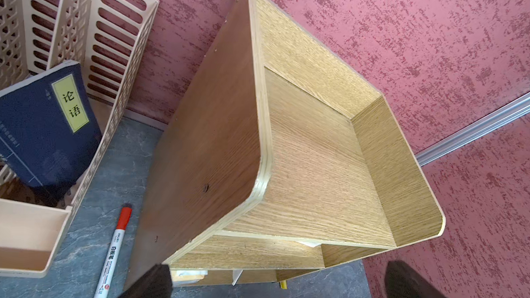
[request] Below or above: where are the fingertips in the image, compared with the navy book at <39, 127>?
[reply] Below
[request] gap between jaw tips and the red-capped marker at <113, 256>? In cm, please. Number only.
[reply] 41.1
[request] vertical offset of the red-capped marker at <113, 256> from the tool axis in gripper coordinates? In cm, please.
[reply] down by 23.6
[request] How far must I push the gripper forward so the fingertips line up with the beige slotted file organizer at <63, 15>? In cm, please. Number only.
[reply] 26.1
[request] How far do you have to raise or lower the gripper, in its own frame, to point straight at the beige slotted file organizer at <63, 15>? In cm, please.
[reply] up by 9.7
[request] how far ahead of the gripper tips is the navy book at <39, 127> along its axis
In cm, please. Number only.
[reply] 22.6
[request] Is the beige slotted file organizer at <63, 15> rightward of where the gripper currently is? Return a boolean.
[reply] False
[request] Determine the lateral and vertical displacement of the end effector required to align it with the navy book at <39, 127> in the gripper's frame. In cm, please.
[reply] left by 33.1; down by 3.2
